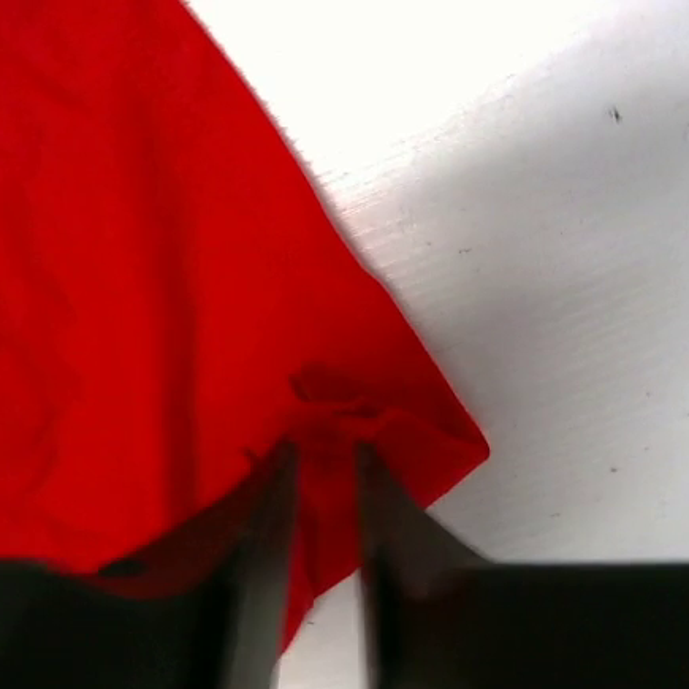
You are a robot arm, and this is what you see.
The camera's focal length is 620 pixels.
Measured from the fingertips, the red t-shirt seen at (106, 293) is 3 in away.
